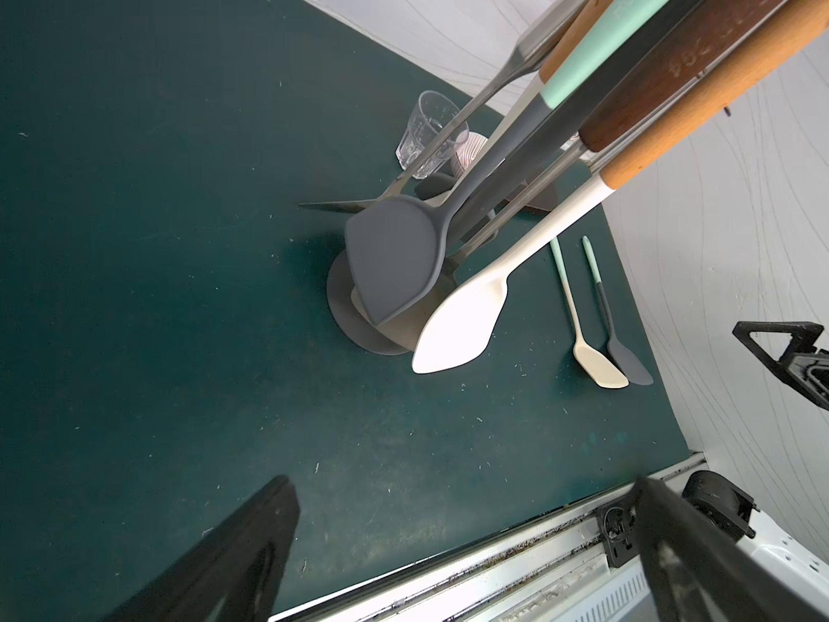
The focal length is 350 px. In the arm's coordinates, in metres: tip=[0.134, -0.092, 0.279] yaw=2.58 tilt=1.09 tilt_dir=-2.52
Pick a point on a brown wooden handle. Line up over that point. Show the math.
Brown wooden handle: pixel (716, 24)
Where the gripper would land: (273, 500)
Gap right in the picture ~ 0.057 m
Gap up in the picture ~ 0.149 m
Picture right, in the arm's axes = (cos(yaw), sin(yaw)) = (cos(2.58), sin(2.58)) = (-0.846, 0.533)
Picture up, in the arm's axes = (-sin(yaw), cos(yaw)) = (-0.533, -0.846)
Move = gap right * picture right + gap up * picture up = 0.057 * (-0.846, 0.533) + 0.149 * (-0.533, -0.846) = (-0.128, -0.096) m
New position = tip + move = (0.134, -0.092) + (-0.128, -0.096) = (0.006, -0.188) m
Distance to move = sqrt((-0.128)**2 + (-0.096)**2) = 0.160 m
Lined up before the move (within 0.02 m)? 0.160 >= 0.02, so no
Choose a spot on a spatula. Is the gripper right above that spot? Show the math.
Spatula: pixel (454, 338)
Where the gripper would land: (273, 500)
Gap right in the picture ~ 0.103 m
Gap up in the picture ~ 0.122 m
Picture right, in the arm's axes = (cos(yaw), sin(yaw)) = (cos(2.58), sin(2.58)) = (-0.846, 0.533)
Picture up, in the arm's axes = (-sin(yaw), cos(yaw)) = (-0.533, -0.846)
Move = gap right * picture right + gap up * picture up = 0.103 * (-0.846, 0.533) + 0.122 * (-0.533, -0.846) = (-0.152, -0.048) m
New position = tip + move = (0.134, -0.092) + (-0.152, -0.048) = (-0.018, -0.140) m
Distance to move = sqrt((-0.152)**2 + (-0.048)**2) = 0.159 m
Lined up (within 0.02 m)? 0.159 >= 0.02, so no
